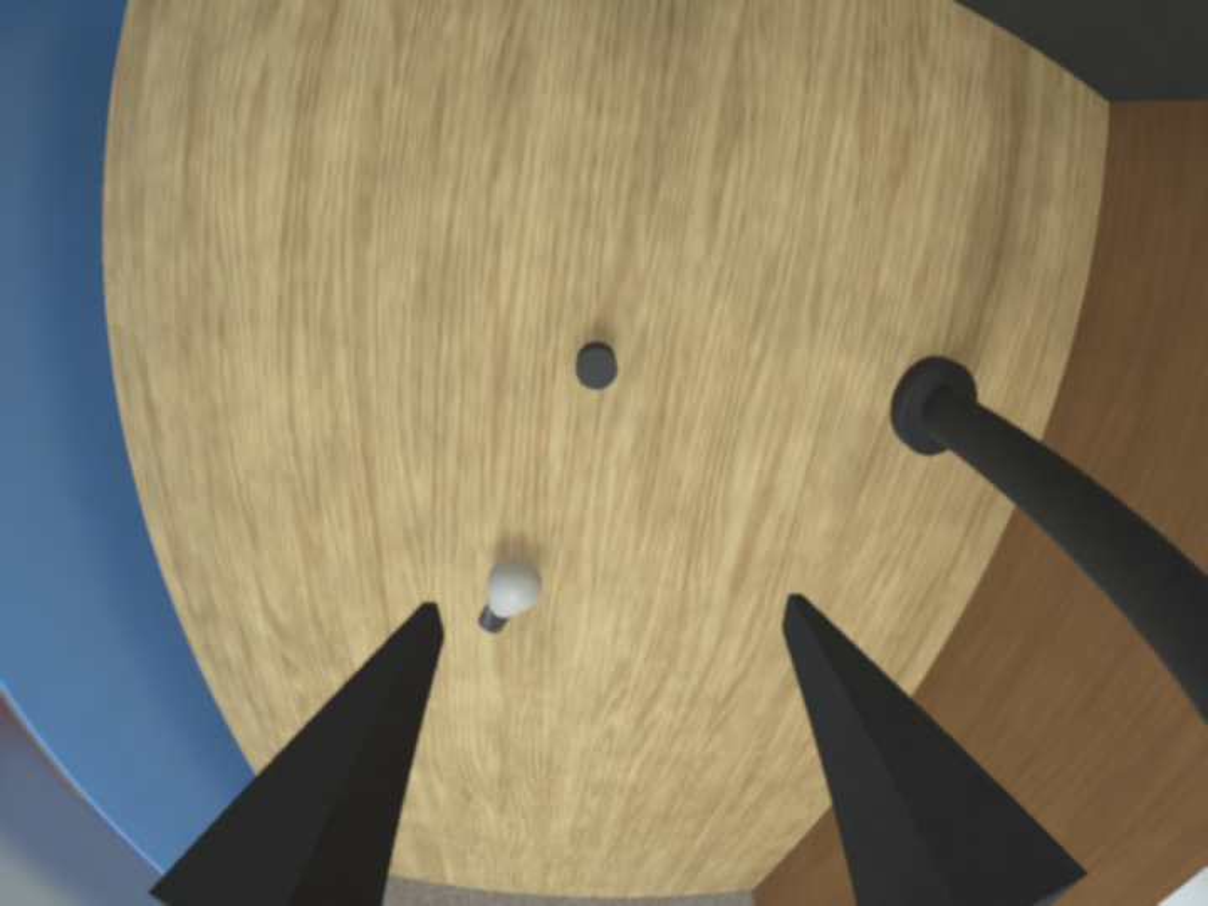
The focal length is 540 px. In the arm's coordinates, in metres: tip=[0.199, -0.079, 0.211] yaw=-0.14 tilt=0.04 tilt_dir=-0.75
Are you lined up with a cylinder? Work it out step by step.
Cylinder: at (596, 364)
Where the gripper would land: (596, 373)
Offset right in the image ≈ 0.000 m
Offset up in the image ≈ 0.006 m
Image right, in the arm's axes = (cos(yaw), sin(yaw)) = (cos(-0.14), sin(-0.14)) = (0.990, -0.140)
Image up, in the arm's axes = (-sin(yaw), cos(yaw)) = (0.140, 0.990)
Move = offset right × image right + offset up × image up = 0.000 × (0.990, -0.140) + 0.006 × (0.140, 0.990) = (0.001, 0.006) m
Target = tip + move = (0.199, -0.079) + (0.001, 0.006) = (0.200, -0.073) m
Distance to move = √(0.001² + 0.006²) = 0.006 m
Lined up (within 0.02 m)? 0.006 < 0.02, so yes
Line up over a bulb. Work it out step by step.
Bulb: at (509, 591)
Where the gripper would land: (596, 373)
Offset right in the image ≈ -0.079 m
Offset up in the image ≈ -0.176 m
Image right, in the arm's axes = (cos(yaw), sin(yaw)) = (cos(-0.14), sin(-0.14)) = (0.990, -0.140)
Image up, in the arm's axes = (-sin(yaw), cos(yaw)) = (0.140, 0.990)
Move = offset right × image right + offset up × image up = -0.079 × (0.990, -0.140) + (-0.176) × (0.140, 0.990) = (-0.103, -0.163) m
Target = tip + move = (0.199, -0.079) + (-0.103, -0.163) = (0.096, -0.242) m
Distance to move = √((-0.103)² + (-0.163)²) = 0.193 m
Lined up to begin with (within 0.02 m)? 0.193 ≥ 0.02, so no
